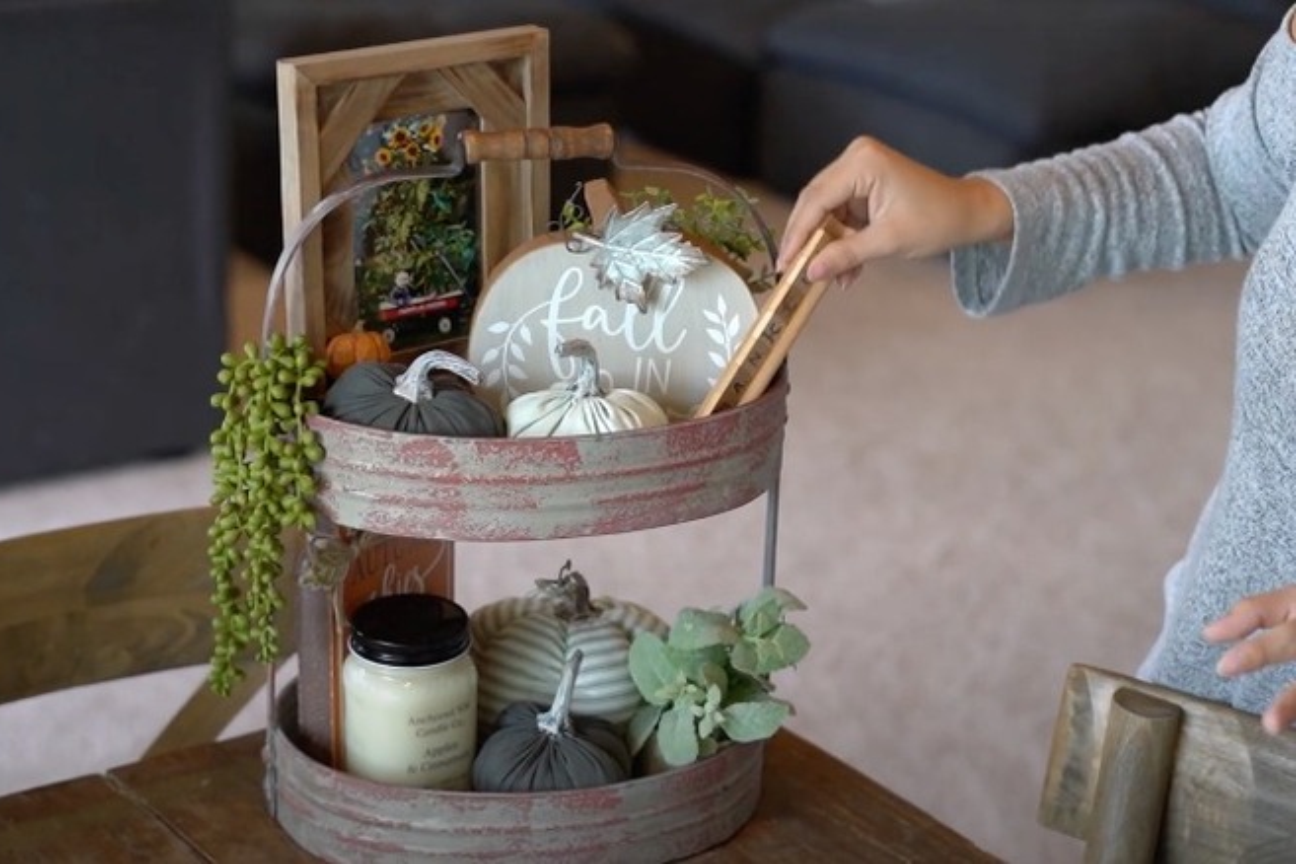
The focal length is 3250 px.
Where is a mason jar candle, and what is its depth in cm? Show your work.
Position in the image: (409, 693)
Edges: (407, 594), (413, 786)
Size in the image = sqrt((413 - 407)^2 + (786 - 594)^2) = 192 px
True size: about 12.5 cm
Distance = focal length * true size / size in the image = 3250 * 12.5 / 192 = 211.6 cm
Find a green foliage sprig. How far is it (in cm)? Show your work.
Position in the image: (257, 492)
Edges: (225, 693), (277, 334)
Size in the image = sqrt((277 - 225)^2 + (693 - 334)^2) = 363 px
True size: about 23.0 cm
Distance = focal length * true size / size in the image = 3250 * 23.0 / 363 = 205.9 cm
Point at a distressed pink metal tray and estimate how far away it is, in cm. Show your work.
Position in the image: (551, 478)
Edges: (318, 494), (776, 462)
Size in the image = sqrt((776 - 318)^2 + (494 - 462)^2) = 459 px
True size: about 28.6 cm
Distance = focal length * true size / size in the image = 3250 * 28.6 / 459 = 202.5 cm
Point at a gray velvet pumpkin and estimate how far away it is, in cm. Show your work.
Position in the image: (415, 397)
Edges: (330, 389), (498, 411)
Size in the image = sqrt((498 - 330)^2 + (411 - 389)^2) = 169 px
True size: about 10.6 cm
Distance = focal length * true size / size in the image = 3250 * 10.6 / 169 = 203.8 cm
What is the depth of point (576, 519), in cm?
203.3
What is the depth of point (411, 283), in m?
2.155
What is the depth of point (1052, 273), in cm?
236.8
